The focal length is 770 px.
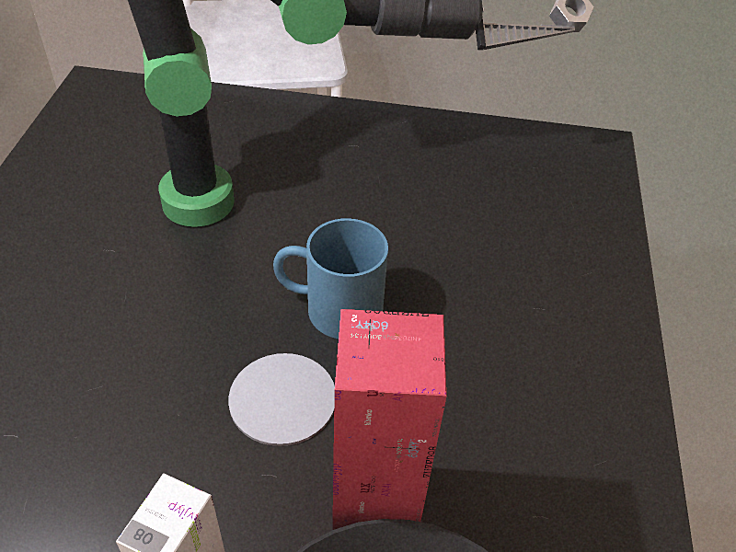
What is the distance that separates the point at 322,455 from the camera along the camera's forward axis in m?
0.71

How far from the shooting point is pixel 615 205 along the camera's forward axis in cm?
96.1

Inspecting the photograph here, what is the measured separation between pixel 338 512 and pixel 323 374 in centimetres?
16.8

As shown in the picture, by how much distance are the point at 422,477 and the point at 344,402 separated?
0.11 metres

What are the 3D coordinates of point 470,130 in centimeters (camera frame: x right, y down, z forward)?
(14.1, -20.1, 105.5)

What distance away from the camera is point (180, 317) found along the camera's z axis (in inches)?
31.97

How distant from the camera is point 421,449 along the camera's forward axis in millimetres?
549

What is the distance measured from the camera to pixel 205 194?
89.3cm

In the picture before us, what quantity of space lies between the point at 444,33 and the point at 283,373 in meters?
0.40

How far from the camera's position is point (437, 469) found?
70.4cm

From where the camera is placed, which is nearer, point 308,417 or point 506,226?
point 308,417

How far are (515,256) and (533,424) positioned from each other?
8.93 inches

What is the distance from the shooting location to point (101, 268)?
2.806 feet

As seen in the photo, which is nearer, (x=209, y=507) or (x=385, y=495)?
(x=209, y=507)

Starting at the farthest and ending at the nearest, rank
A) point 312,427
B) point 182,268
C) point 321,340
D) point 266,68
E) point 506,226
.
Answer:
point 266,68
point 506,226
point 182,268
point 321,340
point 312,427

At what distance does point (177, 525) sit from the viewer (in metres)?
0.46

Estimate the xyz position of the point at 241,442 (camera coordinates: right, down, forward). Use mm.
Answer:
(-118, 155, 715)
